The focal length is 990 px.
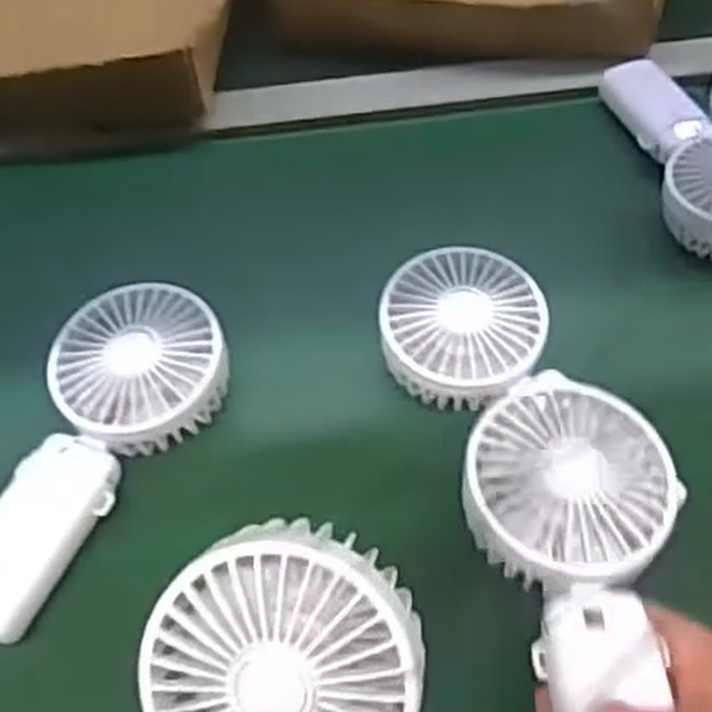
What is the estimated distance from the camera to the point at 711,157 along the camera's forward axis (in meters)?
0.58

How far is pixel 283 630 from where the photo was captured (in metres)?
0.33

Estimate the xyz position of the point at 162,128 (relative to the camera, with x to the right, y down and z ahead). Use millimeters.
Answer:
(-133, -158, 674)

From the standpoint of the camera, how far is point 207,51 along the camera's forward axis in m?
0.64

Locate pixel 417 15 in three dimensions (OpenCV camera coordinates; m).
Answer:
(0.044, -0.246, 0.686)

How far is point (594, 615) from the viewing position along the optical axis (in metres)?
0.40

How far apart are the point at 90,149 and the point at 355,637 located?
468mm

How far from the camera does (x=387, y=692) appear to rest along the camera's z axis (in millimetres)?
323

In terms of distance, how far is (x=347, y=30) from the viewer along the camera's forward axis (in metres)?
0.70

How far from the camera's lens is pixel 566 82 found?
672 mm

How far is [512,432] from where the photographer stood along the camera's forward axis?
436 mm

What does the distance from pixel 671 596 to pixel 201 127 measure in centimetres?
42.5

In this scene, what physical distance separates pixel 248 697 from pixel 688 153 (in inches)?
16.34

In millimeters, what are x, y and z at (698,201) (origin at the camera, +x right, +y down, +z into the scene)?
(200, -91, 562)

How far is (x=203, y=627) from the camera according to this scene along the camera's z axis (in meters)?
0.33
